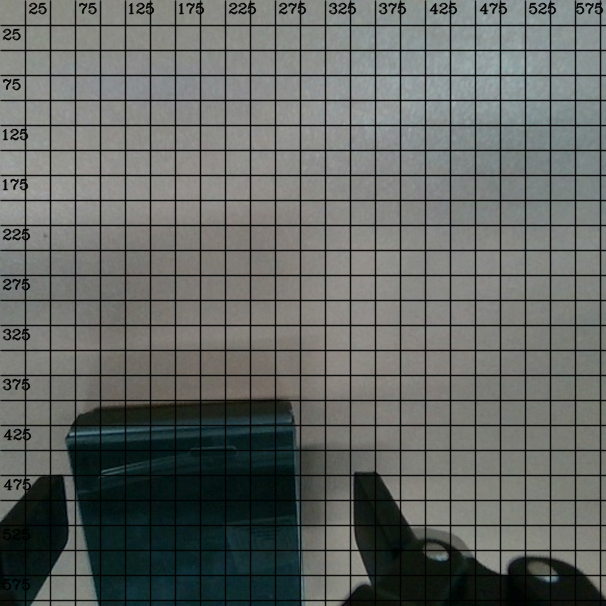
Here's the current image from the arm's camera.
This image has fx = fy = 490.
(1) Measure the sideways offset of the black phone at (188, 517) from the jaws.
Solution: Left by 0.6 centimeters
